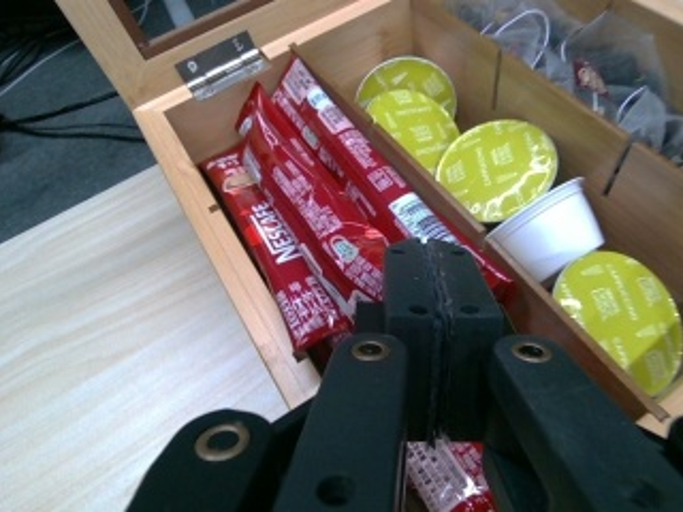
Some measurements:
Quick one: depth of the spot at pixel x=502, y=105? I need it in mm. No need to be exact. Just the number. 212
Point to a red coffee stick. x=442, y=474
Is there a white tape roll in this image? No
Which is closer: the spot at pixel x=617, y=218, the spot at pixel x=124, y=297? spot at pixel x=617, y=218
